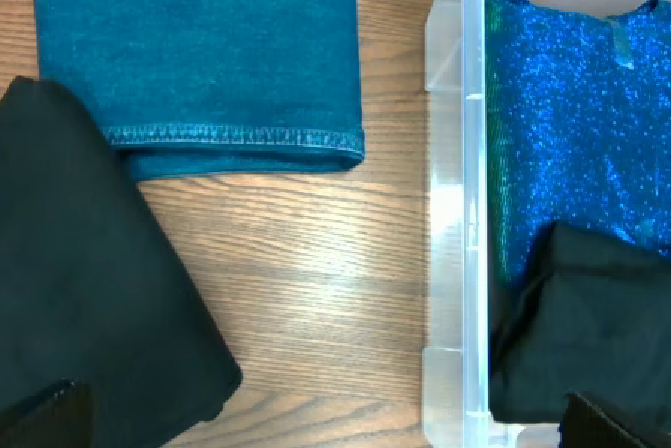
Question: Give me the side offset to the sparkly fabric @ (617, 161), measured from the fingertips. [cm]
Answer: right: 21.4cm

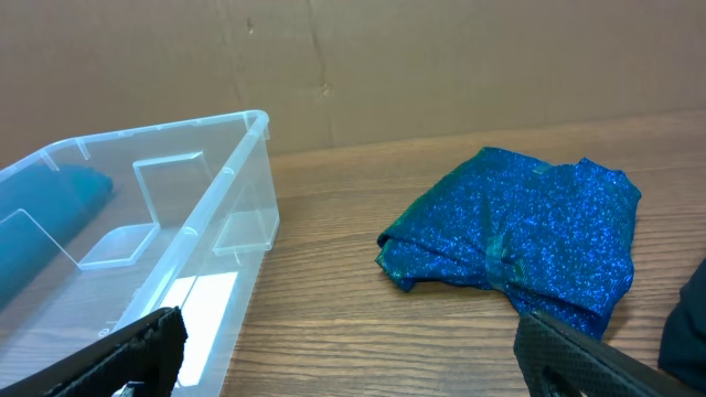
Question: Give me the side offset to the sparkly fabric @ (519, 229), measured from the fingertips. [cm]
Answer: right: 15.0cm

